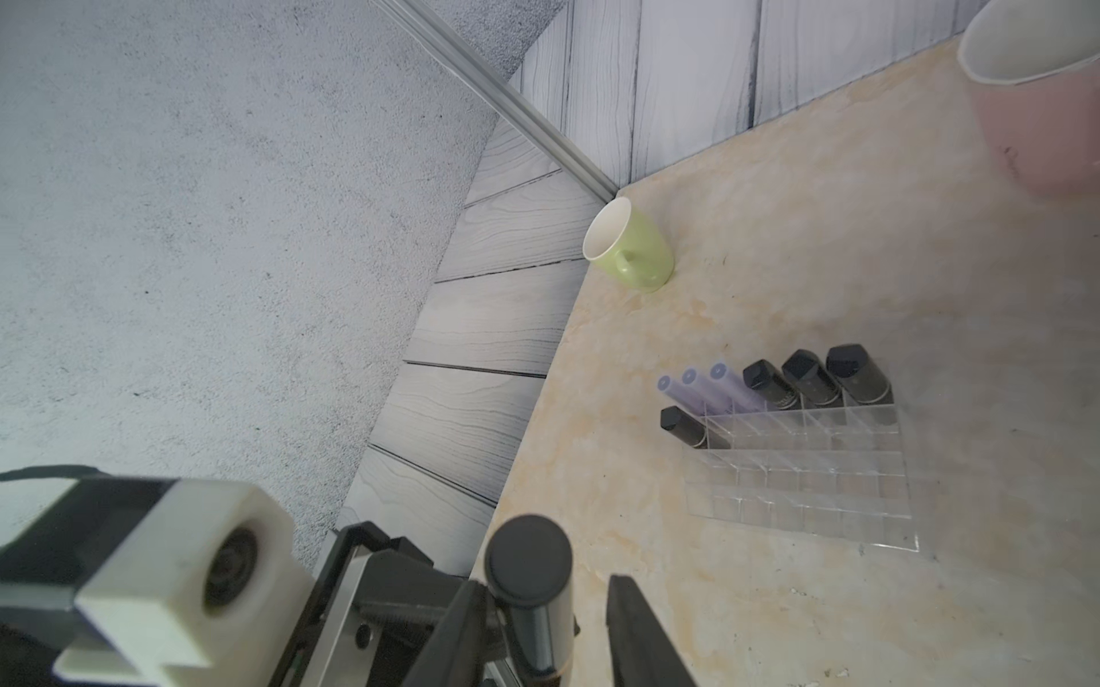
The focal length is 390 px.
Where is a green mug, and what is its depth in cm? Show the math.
Location: (631, 247)
Edges: (594, 217), (666, 282)
Apparent size = sqrt((666 - 594)**2 + (282 - 217)**2) = 97 px
True size ~ 12.2 cm
Distance = focal length * true size / apparent size = 390 * 12.2 / 97 = 49.1 cm
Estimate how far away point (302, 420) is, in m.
0.528
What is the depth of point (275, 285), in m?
0.495
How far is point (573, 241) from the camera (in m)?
0.695
